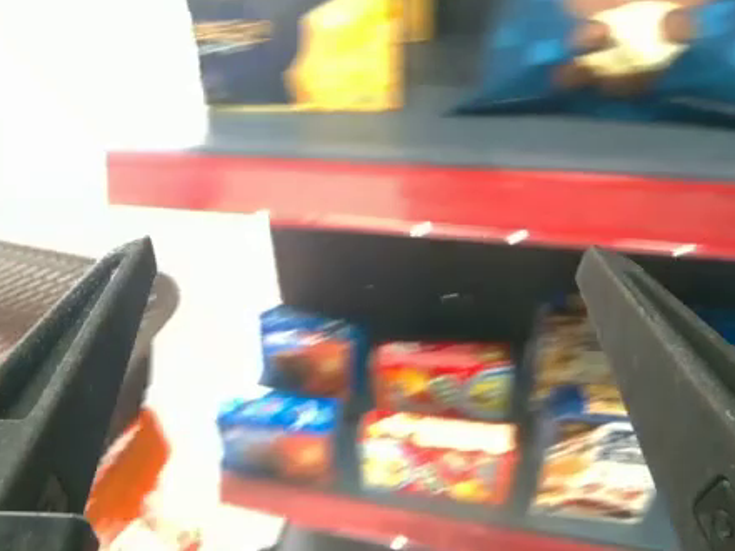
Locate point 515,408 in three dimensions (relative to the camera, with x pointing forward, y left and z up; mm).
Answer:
(665, -175, -159)

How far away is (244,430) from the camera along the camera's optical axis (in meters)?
0.597

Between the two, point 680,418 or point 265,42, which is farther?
point 265,42

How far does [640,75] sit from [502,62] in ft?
0.270

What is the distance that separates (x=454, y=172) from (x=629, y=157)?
0.106 metres

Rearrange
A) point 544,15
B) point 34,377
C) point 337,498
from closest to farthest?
point 34,377 → point 544,15 → point 337,498

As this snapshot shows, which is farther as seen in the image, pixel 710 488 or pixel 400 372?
pixel 400 372

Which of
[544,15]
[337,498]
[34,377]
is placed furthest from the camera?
[337,498]

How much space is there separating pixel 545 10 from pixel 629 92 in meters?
0.073

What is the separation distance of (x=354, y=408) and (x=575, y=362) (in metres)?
0.272

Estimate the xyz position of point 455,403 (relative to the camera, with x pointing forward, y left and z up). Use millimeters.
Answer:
(673, -106, -156)

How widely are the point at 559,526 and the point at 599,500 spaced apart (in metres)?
0.049

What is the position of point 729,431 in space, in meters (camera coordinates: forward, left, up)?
(0.081, -0.051, -0.022)

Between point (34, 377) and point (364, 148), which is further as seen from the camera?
point (364, 148)

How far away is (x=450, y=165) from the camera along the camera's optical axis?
34.6cm

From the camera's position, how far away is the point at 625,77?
0.354 metres

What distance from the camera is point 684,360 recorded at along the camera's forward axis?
93 mm

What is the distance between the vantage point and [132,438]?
35.8 centimetres

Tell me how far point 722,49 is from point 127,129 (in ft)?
1.261

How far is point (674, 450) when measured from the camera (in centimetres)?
9.4

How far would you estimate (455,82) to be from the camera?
44.9 centimetres

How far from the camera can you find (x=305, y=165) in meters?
0.359

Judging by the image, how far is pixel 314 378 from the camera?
708 millimetres
